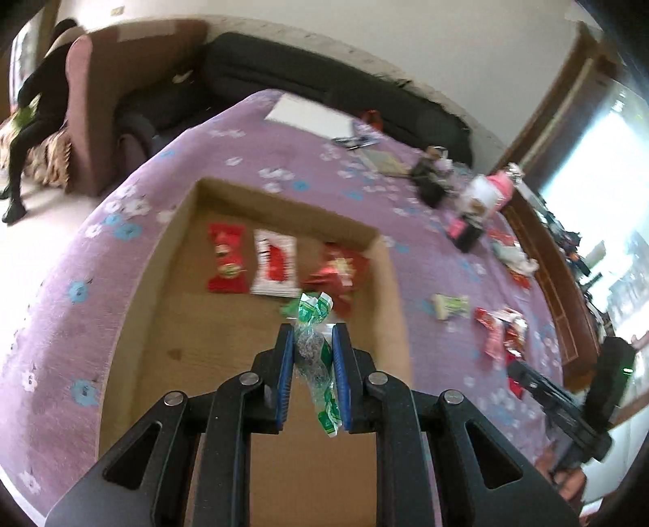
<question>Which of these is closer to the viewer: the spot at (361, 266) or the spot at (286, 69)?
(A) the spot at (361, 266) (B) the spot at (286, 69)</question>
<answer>A</answer>
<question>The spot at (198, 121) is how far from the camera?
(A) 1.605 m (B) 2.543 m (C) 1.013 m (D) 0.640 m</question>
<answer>C</answer>
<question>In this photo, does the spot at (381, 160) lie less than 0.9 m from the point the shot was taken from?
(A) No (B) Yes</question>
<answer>B</answer>
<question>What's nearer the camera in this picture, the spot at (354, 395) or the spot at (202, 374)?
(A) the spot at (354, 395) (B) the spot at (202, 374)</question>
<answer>A</answer>
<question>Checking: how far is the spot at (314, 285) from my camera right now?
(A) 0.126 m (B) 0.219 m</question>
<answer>B</answer>
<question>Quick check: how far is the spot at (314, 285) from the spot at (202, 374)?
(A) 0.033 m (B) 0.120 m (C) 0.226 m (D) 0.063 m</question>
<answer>B</answer>
